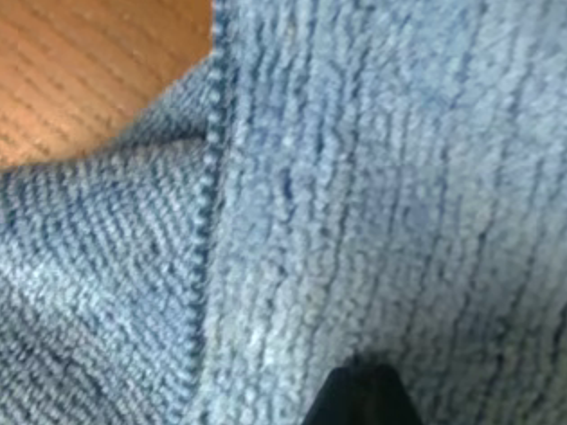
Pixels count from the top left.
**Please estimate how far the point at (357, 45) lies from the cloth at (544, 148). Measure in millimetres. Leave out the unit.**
33

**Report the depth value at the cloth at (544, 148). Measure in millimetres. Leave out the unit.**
85

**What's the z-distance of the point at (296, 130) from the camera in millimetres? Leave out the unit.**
94

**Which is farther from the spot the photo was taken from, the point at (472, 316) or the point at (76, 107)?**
point at (76, 107)

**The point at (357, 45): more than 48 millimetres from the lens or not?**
Yes.

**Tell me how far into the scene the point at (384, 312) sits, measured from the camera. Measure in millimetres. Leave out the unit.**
96

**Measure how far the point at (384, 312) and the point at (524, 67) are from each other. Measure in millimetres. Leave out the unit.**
45

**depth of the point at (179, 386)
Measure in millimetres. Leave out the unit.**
105

